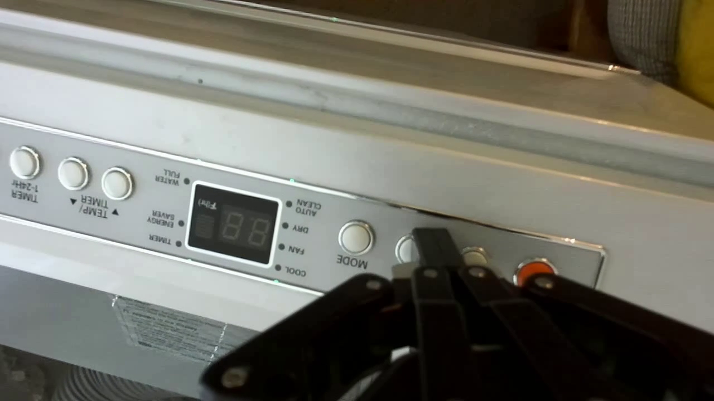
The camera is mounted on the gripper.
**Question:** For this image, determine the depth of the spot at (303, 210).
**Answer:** 183 mm

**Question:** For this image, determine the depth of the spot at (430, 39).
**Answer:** 309 mm

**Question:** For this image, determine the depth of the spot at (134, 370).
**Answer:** 282 mm

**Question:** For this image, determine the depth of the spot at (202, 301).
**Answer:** 196 mm

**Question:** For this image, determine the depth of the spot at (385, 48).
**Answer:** 260 mm

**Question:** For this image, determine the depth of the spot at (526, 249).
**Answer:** 173 mm

